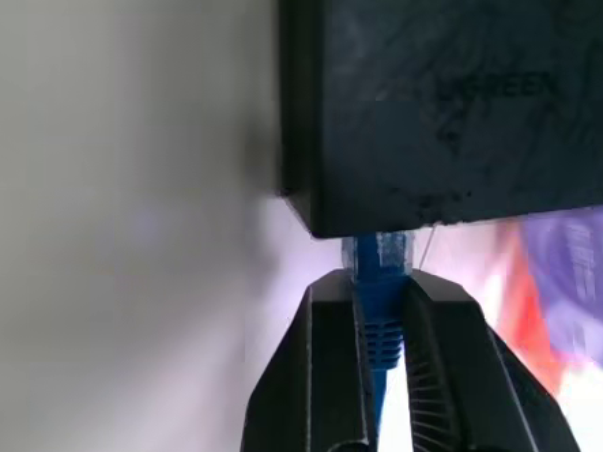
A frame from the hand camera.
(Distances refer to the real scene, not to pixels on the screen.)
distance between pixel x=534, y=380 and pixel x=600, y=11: 0.05 meters
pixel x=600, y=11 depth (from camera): 0.07 meters
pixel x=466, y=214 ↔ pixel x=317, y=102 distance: 0.03 meters
